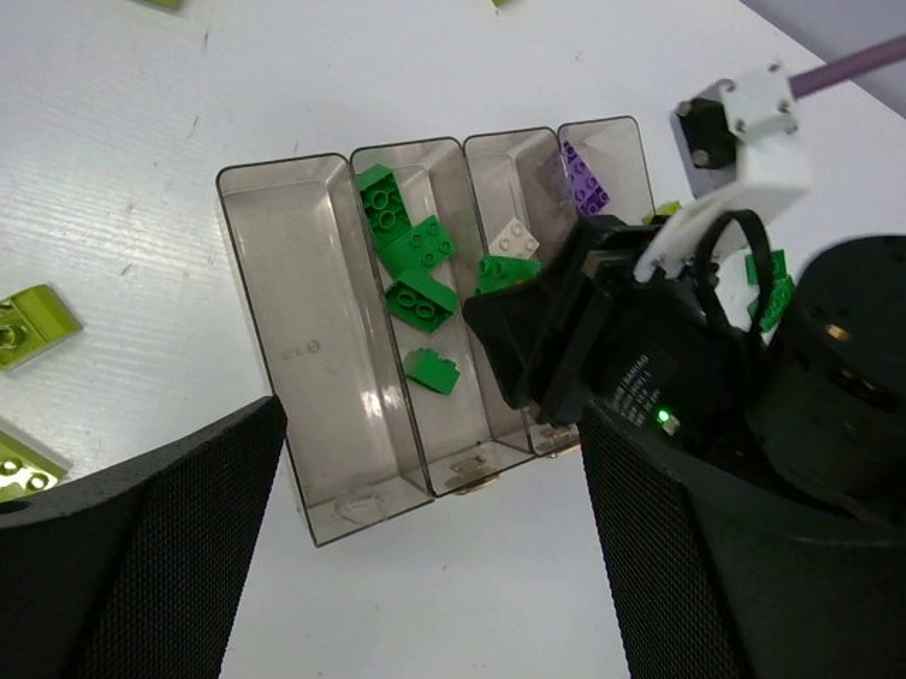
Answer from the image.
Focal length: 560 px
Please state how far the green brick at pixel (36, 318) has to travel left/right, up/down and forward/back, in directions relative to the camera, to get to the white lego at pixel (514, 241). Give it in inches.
right: 11.1 in, up: 2.6 in, forward: 4.8 in
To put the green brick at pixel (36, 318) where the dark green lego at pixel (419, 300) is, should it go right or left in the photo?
right
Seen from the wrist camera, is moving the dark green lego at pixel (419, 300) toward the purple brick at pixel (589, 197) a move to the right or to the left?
right
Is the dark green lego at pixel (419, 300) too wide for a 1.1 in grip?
yes
